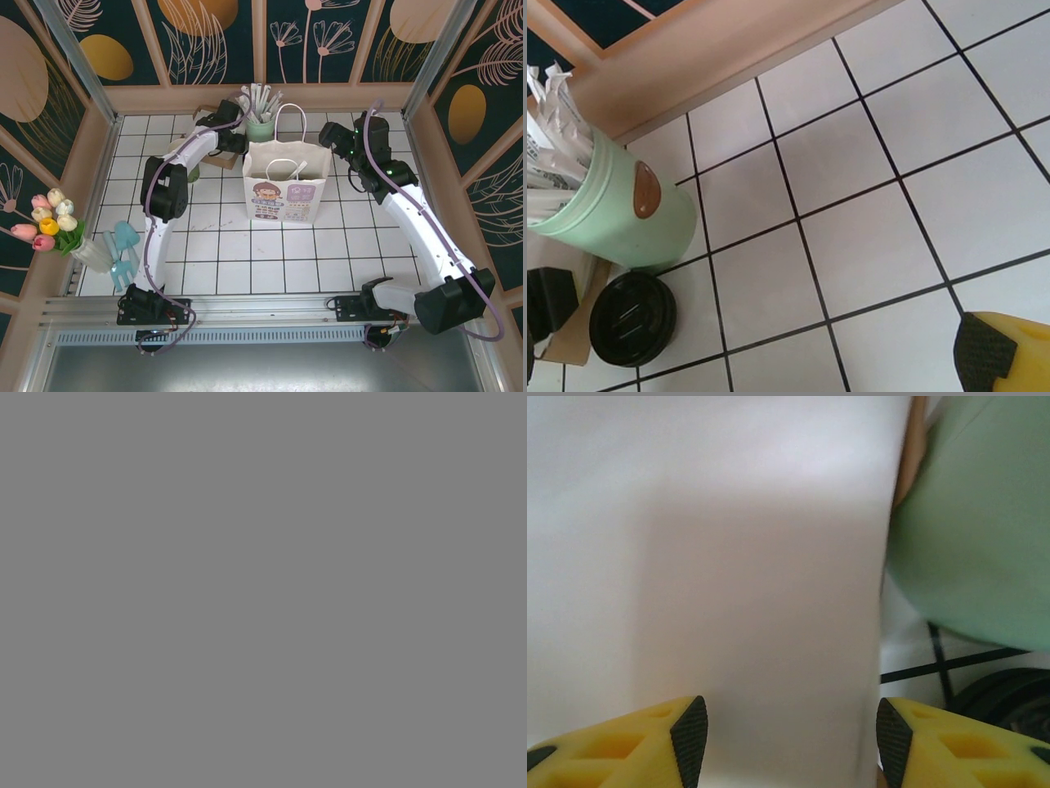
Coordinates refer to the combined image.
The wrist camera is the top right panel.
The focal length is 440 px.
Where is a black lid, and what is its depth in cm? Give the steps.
Pixel: (634, 319)
Opposite edges: (633, 271), (633, 367)
Size in the image = 367 - 271 = 96 px
True size ≈ 9.0 cm
Distance = focal length * true size / size in the image = 440 * 9.0 / 96 = 41.2 cm
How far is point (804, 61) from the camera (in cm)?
50.6
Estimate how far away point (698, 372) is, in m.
0.402
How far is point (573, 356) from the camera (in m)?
0.454
